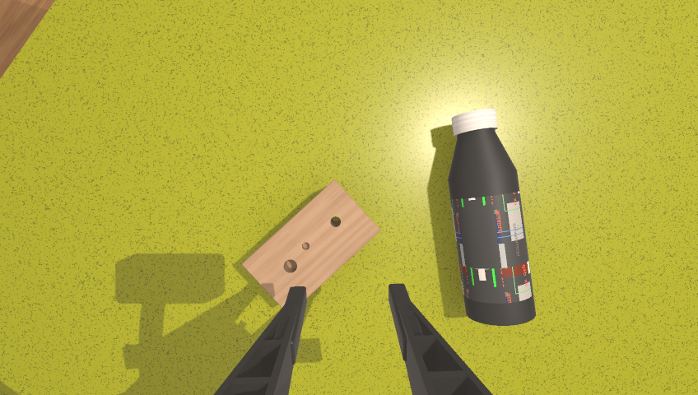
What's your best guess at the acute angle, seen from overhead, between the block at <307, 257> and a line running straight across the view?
42°

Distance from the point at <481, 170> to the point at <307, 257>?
12.8 cm

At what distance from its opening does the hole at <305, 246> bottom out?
0.5 cm

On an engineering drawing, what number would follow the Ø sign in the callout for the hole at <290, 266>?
0.9 cm

